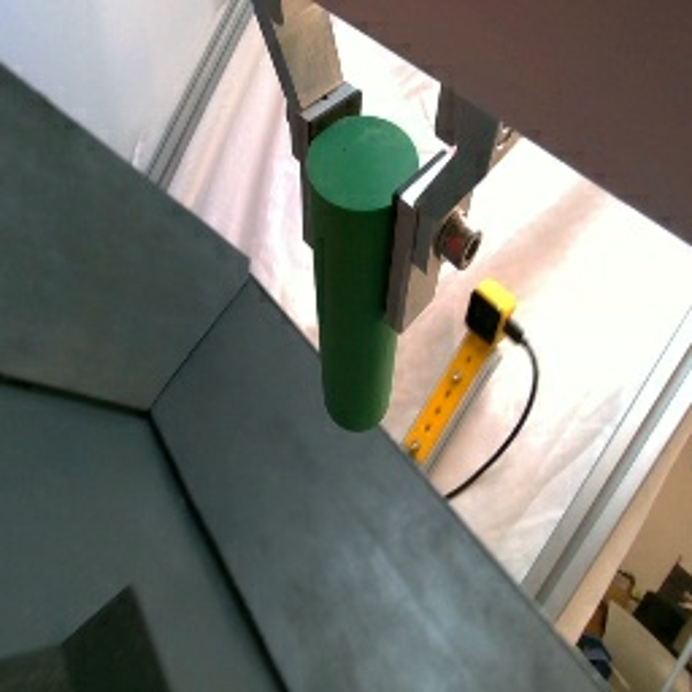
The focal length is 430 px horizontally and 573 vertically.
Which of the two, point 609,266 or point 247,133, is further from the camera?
point 247,133

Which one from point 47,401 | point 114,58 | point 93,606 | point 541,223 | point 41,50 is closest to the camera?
point 93,606

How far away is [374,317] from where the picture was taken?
0.14 metres

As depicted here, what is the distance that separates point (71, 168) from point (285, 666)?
1.319 ft

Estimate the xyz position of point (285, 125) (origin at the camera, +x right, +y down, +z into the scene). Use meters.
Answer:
(-0.103, -0.328, 0.824)

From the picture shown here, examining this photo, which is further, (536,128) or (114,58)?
(114,58)

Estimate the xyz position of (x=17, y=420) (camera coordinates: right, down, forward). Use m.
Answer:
(-0.260, 0.043, 0.340)

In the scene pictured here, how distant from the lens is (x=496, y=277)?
544 mm

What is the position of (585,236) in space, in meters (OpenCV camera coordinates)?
(0.300, -0.103, 0.510)

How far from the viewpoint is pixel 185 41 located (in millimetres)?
936

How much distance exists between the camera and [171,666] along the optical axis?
28.0 centimetres

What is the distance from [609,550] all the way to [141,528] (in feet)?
1.45

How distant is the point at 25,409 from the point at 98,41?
73.7 centimetres

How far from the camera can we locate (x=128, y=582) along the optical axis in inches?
11.99

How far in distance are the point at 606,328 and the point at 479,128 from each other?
47.2 centimetres

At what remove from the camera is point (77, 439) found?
0.37 m

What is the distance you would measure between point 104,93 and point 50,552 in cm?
84.6

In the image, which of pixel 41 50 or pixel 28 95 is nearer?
pixel 28 95

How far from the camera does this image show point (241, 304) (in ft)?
1.93

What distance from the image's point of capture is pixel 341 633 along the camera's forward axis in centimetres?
34.7

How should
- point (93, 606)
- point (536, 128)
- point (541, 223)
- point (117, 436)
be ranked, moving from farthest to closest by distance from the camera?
point (541, 223), point (117, 436), point (93, 606), point (536, 128)

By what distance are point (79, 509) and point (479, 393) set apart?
0.43 meters

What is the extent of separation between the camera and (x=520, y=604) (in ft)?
1.22
